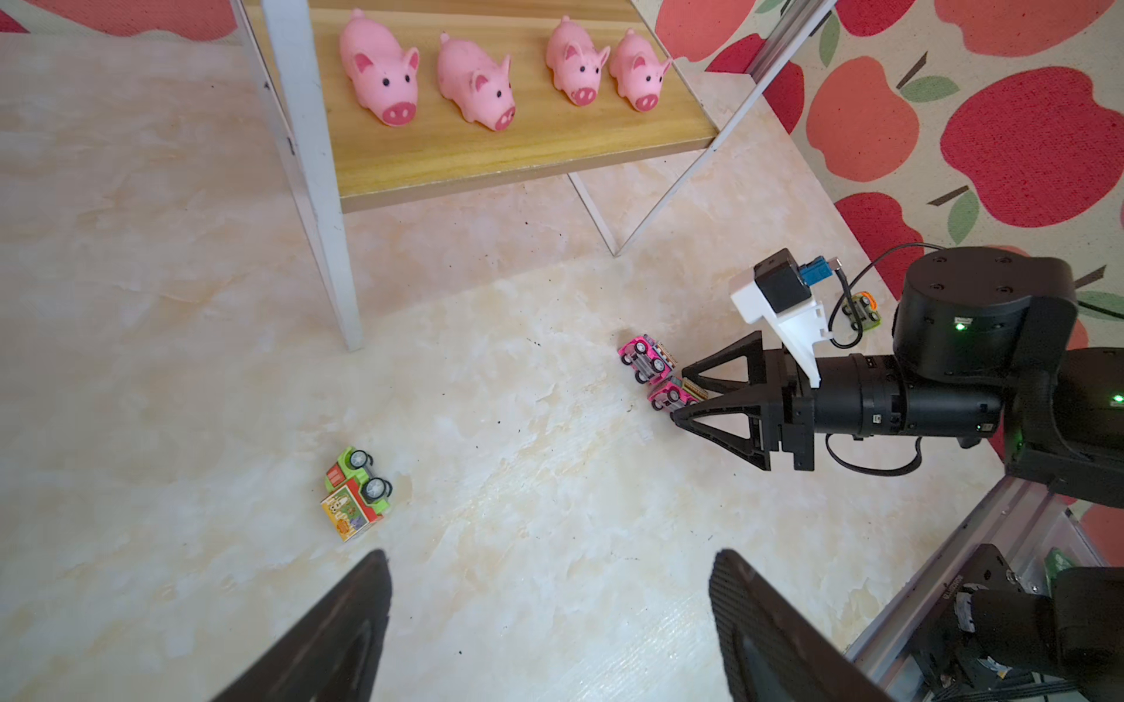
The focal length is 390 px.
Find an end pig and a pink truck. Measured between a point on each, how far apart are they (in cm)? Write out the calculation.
End pig: pixel (380, 69), depth ≈ 18.9 cm
Pink truck: pixel (641, 354), depth ≈ 37.9 cm
Difference in the image plane ≈ 21.4 cm
Depth difference = 37.9 - 18.9 = 19.0 cm
Distance = sqrt(difference in the image plane^2 + depth difference^2) = sqrt(21.4^2 + 19.0^2) = 28.6 cm
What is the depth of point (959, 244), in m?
0.576
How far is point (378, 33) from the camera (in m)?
0.194
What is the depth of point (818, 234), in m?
0.599
